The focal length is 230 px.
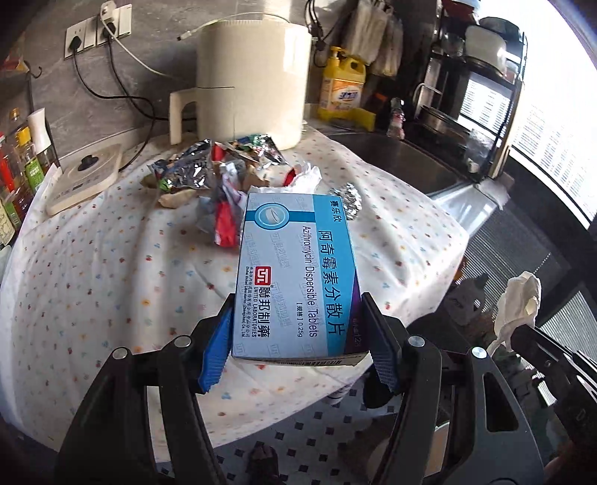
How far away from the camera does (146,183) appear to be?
281 mm

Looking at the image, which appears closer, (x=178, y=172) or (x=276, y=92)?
(x=178, y=172)

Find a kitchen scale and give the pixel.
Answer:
[84,179]

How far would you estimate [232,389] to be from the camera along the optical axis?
0.139 m

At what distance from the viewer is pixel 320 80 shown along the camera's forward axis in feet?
1.920

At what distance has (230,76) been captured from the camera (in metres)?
0.283

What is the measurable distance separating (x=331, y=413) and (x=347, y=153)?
3.413 feet

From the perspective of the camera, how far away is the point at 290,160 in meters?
0.403

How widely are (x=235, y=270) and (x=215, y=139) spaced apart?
264 mm

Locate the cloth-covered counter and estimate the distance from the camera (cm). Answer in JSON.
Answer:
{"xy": [112, 284], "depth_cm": 18.3}

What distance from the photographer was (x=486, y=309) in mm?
696

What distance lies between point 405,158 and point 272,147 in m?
0.461

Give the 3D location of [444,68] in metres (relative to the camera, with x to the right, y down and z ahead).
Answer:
(0.545, -0.637, 0.540)

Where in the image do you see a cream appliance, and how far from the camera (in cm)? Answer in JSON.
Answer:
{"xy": [250, 82], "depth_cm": 29.9}

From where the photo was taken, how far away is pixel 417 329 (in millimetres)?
966

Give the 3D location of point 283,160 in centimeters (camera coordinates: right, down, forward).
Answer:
(-2.5, -13.1, 36.9)

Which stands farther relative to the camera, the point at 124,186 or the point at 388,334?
the point at 124,186

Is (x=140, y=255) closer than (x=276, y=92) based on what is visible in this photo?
Yes

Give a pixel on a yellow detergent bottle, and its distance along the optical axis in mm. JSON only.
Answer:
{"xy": [343, 86], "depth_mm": 568}

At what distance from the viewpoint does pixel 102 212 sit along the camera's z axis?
0.258 metres

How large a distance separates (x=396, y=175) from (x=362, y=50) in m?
0.422
